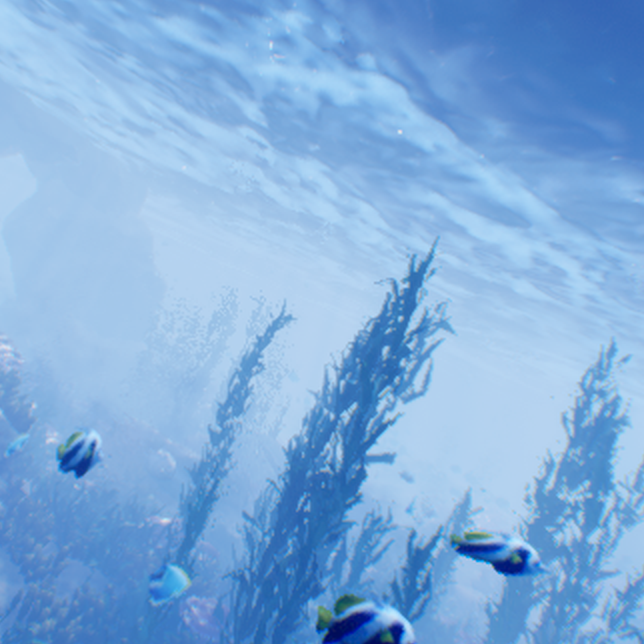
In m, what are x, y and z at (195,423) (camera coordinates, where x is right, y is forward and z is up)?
(-6.78, 33.26, -5.23)

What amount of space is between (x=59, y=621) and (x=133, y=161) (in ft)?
90.6

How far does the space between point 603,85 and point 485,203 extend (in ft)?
26.1

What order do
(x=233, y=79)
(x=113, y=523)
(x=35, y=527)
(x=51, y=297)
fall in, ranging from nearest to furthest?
(x=35, y=527)
(x=113, y=523)
(x=233, y=79)
(x=51, y=297)

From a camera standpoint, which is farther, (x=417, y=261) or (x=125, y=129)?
(x=417, y=261)

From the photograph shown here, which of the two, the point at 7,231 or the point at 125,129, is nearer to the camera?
the point at 125,129

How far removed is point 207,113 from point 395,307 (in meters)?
14.3

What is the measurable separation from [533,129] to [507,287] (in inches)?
607

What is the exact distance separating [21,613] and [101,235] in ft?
93.4

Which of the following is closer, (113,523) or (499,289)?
(113,523)

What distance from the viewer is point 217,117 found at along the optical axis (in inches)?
819

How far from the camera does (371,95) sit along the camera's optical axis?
48.5 feet

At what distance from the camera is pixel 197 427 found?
32.9 meters

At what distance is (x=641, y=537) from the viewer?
3788 cm

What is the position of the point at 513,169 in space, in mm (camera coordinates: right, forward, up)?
(4548, 15900, 3748)

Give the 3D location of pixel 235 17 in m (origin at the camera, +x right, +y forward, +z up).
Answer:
(-1.92, 13.50, 6.63)

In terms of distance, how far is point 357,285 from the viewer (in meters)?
46.2

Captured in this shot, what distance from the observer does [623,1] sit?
8991 millimetres

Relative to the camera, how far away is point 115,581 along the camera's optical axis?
45.1 feet

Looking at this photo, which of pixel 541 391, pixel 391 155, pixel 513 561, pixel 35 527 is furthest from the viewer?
pixel 541 391

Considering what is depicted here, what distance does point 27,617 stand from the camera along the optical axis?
452 inches

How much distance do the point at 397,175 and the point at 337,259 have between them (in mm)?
19273

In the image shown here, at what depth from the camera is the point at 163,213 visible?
50.8 meters
